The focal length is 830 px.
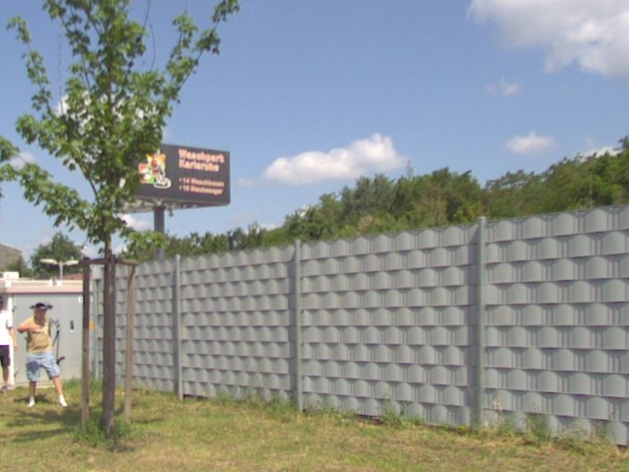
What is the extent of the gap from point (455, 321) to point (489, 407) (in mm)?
899

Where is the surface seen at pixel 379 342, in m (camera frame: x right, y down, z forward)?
(0.70, 1.16, 9.65)

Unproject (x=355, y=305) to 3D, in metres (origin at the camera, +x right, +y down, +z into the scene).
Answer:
(0.44, 0.79, 9.88)

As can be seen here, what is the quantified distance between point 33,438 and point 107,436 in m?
1.45

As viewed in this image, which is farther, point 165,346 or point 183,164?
point 183,164

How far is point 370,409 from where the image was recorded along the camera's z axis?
9681 millimetres

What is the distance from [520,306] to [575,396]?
0.95m

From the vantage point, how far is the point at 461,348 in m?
8.90

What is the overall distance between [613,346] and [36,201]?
5.42 m

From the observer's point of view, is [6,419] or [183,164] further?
[183,164]

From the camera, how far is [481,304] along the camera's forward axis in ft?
28.8

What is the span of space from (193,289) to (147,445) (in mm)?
4122

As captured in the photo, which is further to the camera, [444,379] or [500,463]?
[444,379]

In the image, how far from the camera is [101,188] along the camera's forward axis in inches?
333

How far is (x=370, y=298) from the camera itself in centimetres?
978

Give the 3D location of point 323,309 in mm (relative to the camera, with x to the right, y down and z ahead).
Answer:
(88, 858, 10230)

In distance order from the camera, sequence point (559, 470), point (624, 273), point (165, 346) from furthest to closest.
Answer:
point (165, 346), point (624, 273), point (559, 470)

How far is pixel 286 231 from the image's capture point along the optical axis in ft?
249

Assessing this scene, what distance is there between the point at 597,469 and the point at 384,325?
3027 mm

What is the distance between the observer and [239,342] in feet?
37.0

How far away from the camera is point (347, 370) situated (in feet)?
32.6

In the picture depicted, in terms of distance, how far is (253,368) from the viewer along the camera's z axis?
11.1 metres

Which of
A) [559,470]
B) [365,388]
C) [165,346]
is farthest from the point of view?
[165,346]
